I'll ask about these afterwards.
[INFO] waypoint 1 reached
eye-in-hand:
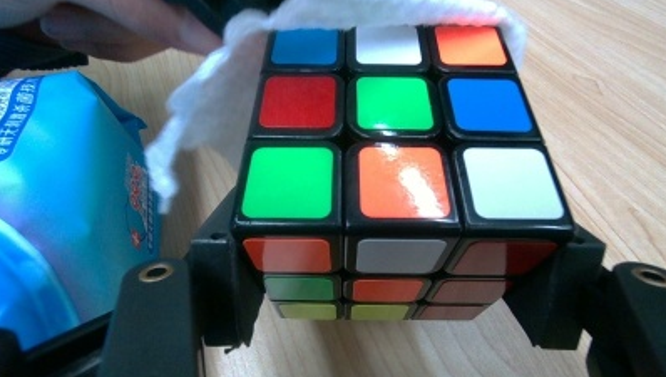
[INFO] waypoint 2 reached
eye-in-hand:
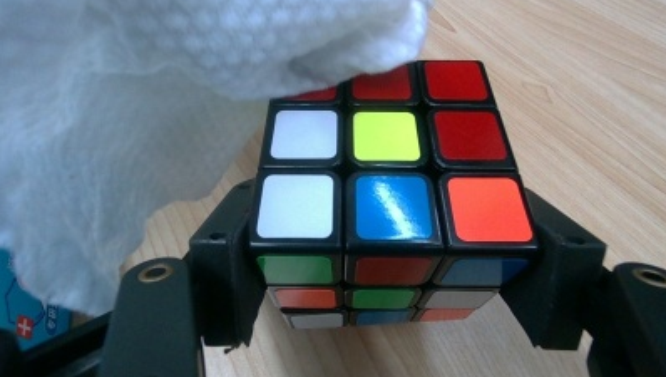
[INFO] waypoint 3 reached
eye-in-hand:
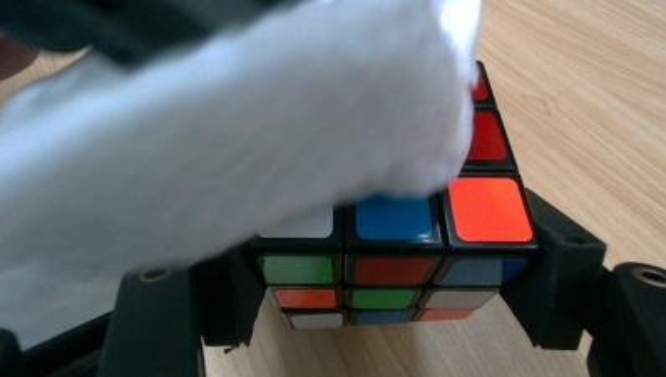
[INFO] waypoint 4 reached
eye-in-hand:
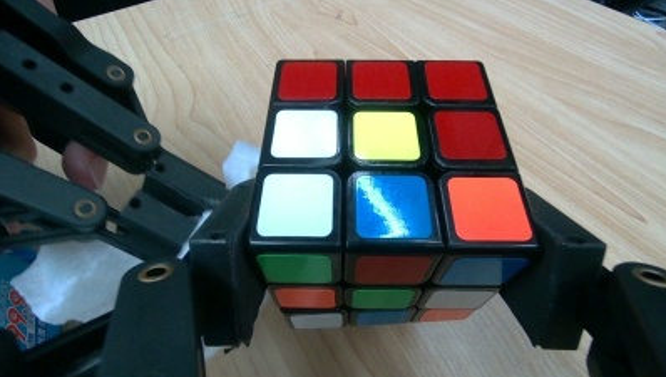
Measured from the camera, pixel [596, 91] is 243mm away.
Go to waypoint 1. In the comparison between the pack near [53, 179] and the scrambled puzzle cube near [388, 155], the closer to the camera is the scrambled puzzle cube.
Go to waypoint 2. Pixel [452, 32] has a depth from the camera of 251mm.
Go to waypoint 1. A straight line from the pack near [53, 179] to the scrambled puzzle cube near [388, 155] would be 92mm long.
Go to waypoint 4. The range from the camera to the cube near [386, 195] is 69mm.
